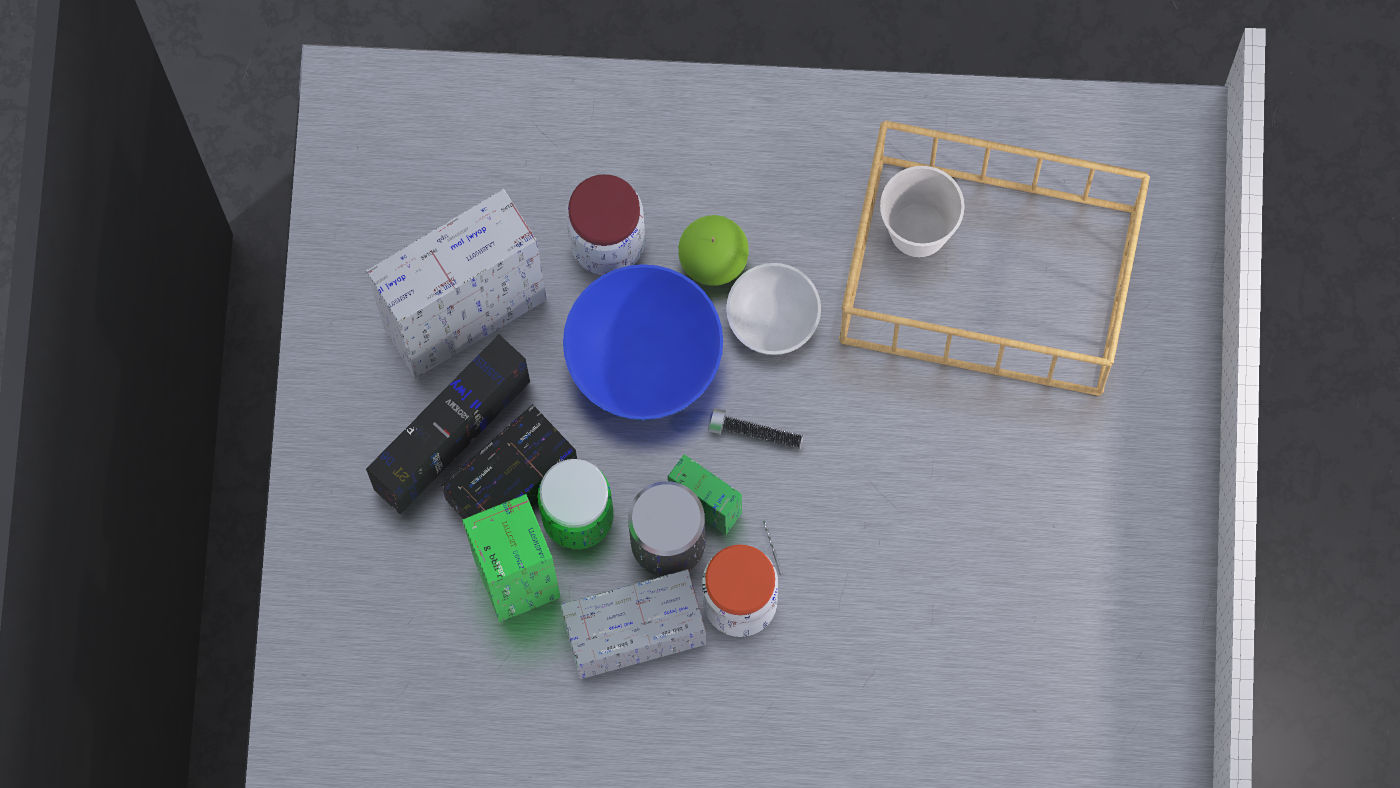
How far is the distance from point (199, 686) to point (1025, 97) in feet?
4.18

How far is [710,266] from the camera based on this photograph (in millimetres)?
4115

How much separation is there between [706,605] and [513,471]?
0.756 feet

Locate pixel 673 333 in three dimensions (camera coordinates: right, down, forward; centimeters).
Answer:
(-2.7, -6.1, 415.2)

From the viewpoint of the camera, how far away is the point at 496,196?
397.2 cm

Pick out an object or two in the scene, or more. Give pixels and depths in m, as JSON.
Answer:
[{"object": "jar", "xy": [740, 590], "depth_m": 3.978}, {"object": "box", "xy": [458, 283], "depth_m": 3.951}]

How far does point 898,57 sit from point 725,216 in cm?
88.3

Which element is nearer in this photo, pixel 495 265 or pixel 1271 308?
pixel 495 265

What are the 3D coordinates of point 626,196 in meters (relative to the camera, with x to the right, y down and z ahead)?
(-0.072, -0.194, 4.074)

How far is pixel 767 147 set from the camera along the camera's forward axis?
4205 mm

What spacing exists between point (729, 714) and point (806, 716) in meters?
0.07

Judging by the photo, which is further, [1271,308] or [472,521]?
[1271,308]

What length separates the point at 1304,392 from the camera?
4.91 m

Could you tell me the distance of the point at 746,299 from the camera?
415.8 centimetres

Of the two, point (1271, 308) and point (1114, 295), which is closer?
point (1114, 295)

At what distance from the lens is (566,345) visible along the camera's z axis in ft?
13.42

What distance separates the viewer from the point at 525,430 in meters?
4.07

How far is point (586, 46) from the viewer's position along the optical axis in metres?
5.02
